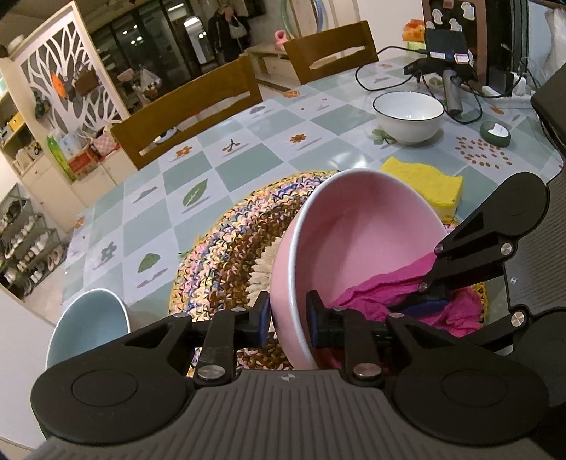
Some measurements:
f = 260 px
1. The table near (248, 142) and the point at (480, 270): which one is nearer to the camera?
point at (480, 270)
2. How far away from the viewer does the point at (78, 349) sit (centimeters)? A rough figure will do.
21
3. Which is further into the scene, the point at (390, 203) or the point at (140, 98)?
point at (140, 98)
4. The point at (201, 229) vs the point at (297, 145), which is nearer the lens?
point at (201, 229)
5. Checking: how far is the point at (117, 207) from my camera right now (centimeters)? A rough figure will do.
48
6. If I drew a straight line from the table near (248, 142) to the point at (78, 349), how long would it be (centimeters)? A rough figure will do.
45
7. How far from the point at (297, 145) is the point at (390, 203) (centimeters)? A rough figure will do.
28
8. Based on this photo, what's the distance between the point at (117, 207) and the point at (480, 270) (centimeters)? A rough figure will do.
60
